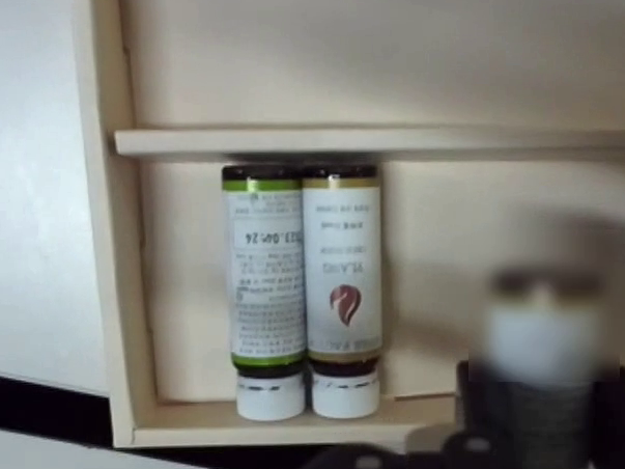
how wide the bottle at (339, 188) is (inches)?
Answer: 0.9 in
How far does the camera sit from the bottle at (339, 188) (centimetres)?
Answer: 22.2 cm
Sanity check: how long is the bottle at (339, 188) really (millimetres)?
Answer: 78 mm
